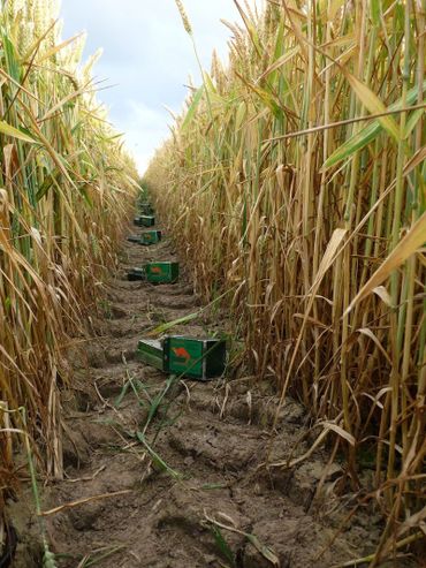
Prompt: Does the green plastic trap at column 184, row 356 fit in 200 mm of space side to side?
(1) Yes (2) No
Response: 1

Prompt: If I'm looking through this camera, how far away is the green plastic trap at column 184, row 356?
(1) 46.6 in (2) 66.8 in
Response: 2

